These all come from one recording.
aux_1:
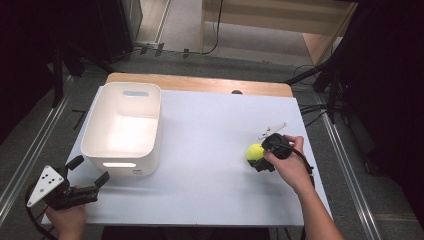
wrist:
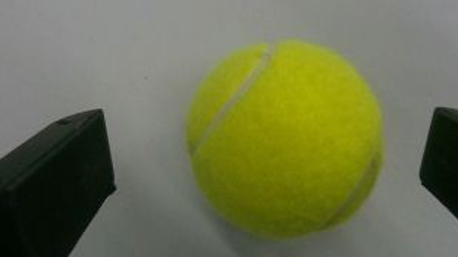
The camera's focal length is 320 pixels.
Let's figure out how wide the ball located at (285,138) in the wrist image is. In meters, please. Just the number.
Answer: 0.059
